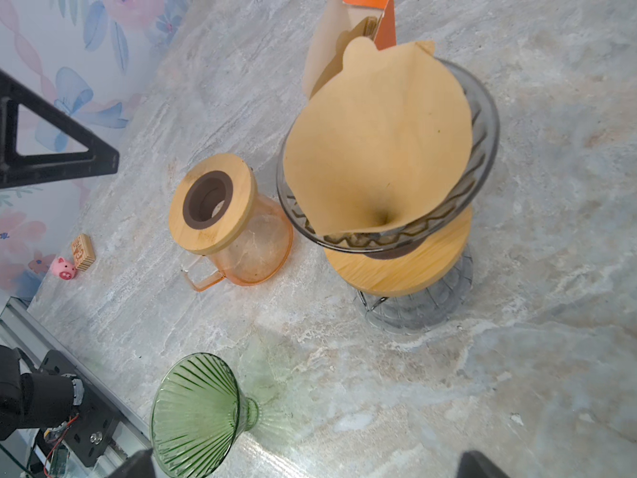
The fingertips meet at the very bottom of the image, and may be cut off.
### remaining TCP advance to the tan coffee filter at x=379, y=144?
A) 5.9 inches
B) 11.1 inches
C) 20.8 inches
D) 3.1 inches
A

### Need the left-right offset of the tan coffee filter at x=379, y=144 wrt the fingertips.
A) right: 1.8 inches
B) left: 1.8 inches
A

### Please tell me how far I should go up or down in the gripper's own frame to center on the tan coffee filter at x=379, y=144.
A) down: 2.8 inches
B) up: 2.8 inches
B

